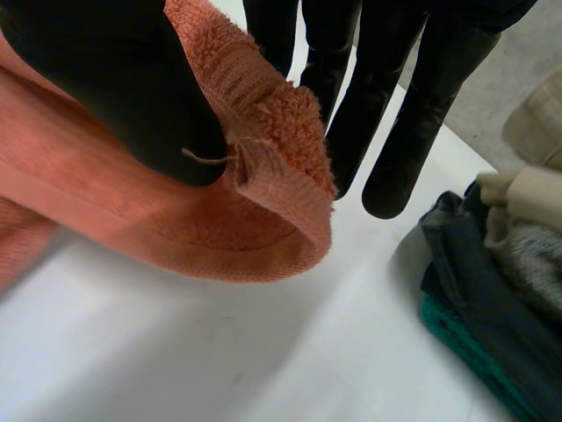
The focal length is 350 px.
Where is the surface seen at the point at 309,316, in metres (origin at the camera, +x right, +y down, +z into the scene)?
(0.021, 0.073, 0.234)

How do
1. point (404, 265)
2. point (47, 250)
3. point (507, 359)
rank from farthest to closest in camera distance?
point (404, 265), point (507, 359), point (47, 250)

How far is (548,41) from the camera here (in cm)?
50.3

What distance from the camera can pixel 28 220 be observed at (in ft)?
0.561

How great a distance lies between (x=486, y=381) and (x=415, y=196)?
0.201 m

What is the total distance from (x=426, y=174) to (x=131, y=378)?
16.12 inches

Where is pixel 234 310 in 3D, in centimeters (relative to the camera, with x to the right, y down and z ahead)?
(-2.6, 6.3, 21.1)

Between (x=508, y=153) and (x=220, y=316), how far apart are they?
593mm

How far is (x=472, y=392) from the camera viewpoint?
0.260 m

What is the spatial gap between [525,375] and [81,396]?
0.844ft

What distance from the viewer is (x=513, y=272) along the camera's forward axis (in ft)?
0.683

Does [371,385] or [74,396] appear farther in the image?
[371,385]

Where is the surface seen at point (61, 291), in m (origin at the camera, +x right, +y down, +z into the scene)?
(-0.111, 0.042, 0.175)

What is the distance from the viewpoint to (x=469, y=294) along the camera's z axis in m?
0.222

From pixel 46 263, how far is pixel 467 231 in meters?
0.248

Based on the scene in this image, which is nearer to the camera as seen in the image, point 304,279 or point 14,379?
point 14,379

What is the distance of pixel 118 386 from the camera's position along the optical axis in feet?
0.533

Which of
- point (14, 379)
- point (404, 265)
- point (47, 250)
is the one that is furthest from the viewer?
point (404, 265)

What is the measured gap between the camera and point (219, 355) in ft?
0.627

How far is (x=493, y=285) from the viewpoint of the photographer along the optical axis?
0.711ft

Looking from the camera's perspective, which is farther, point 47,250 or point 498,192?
point 498,192

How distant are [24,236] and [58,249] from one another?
2.0cm

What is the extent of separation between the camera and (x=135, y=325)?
181 mm
